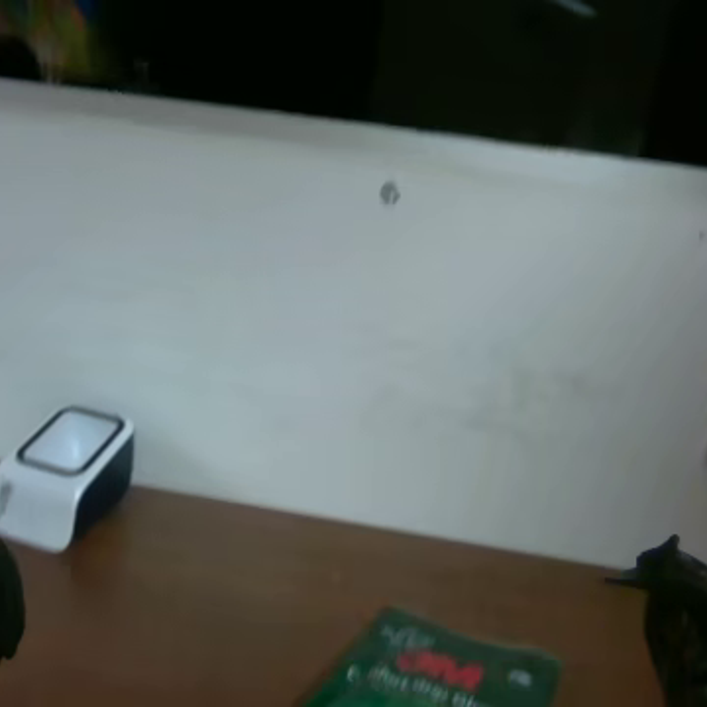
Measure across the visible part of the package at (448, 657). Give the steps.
Physical size ≈ 15.7 cm
Opposite edges: (344, 657), (550, 657)
Apparent size = 550 - 344 = 206 px
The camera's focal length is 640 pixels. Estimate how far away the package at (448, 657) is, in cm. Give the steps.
Distance = focal length · physical size / apparent size = 640 · 15.7 / 206 = 48.8 cm
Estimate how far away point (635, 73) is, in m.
0.56
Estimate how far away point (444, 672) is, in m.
0.44
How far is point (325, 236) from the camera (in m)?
0.58
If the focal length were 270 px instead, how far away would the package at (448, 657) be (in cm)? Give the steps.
Distance = focal length · physical size / apparent size = 270 · 15.7 / 206 = 20.6 cm
